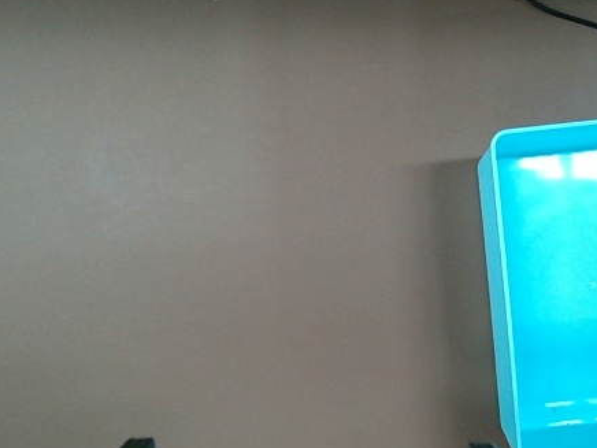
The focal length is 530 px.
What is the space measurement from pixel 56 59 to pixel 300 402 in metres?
0.46

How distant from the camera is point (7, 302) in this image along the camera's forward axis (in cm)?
61.3

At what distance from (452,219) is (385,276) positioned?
0.308ft

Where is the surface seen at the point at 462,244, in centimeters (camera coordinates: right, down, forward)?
(17.6, 2.2, 55.5)

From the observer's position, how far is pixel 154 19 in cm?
60.2

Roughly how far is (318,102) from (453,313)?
270 millimetres

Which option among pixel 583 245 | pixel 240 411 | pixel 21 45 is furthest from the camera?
pixel 21 45

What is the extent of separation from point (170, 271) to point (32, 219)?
0.16 metres

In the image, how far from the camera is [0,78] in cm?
62.1

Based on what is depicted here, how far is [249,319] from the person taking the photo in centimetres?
58.0

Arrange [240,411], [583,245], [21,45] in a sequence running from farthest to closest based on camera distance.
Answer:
[21,45]
[240,411]
[583,245]

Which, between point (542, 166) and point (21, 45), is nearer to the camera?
point (542, 166)

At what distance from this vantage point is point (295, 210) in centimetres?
57.8

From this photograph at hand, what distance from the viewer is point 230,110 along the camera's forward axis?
59.0 centimetres

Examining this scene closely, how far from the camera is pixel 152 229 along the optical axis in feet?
1.96

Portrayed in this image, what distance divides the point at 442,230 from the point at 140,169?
0.33m

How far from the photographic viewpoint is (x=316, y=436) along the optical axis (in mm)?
567

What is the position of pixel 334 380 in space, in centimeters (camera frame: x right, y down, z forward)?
(4.0, 17.0, 56.7)

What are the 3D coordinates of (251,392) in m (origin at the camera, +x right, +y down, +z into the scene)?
(-0.051, 0.185, 0.577)

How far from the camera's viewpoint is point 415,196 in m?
0.56

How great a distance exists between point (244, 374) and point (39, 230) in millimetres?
276

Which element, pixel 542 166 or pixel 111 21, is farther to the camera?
pixel 111 21
